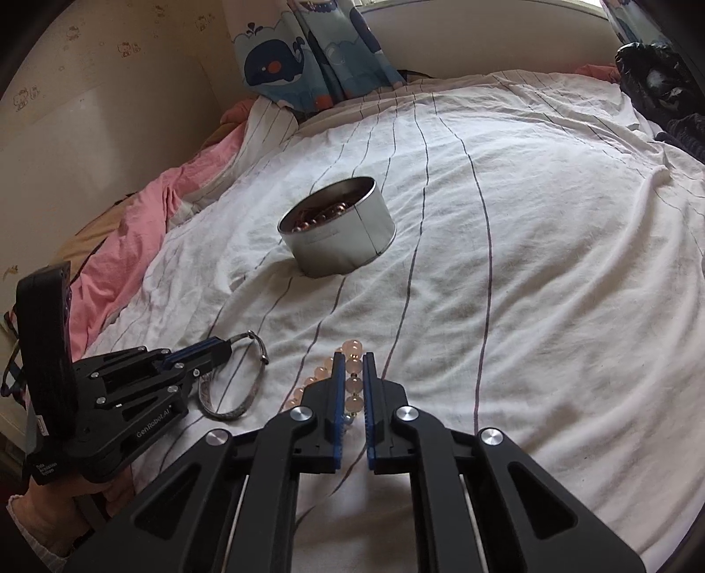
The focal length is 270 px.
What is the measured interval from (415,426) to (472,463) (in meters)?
0.021

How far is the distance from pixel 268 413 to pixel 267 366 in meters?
0.036

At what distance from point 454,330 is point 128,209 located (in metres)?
0.616

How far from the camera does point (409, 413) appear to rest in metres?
0.077

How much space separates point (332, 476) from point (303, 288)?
146 mm

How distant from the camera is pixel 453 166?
0.272 meters

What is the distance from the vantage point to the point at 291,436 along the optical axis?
6.7 centimetres

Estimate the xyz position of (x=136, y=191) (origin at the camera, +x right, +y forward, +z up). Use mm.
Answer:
(-775, 684, 376)

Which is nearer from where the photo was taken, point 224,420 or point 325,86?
point 224,420

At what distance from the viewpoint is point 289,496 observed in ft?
0.165

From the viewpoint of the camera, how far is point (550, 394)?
92mm

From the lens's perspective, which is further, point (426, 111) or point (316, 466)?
point (426, 111)

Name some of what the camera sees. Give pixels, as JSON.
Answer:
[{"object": "pink bead bracelet", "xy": [353, 368]}, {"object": "whale-print curtain", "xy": [304, 53]}]

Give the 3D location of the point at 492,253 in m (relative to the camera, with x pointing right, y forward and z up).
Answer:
(0.092, 0.161, 0.028)

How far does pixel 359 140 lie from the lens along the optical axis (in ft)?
1.690

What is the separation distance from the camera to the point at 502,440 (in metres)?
0.061

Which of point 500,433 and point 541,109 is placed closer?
point 500,433

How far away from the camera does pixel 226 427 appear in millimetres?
143
